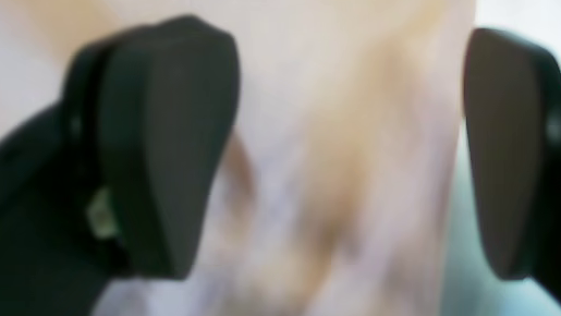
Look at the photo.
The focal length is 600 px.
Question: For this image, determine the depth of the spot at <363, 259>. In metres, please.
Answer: approximately 0.191 metres

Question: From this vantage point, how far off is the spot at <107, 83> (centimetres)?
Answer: approximately 8.4 centimetres

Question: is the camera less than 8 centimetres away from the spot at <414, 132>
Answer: nope

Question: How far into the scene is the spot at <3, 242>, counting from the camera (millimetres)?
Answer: approximately 74 millimetres

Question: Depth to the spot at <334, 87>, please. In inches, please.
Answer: approximately 7.5 inches

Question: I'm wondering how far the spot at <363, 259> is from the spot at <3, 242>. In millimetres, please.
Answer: approximately 133 millimetres

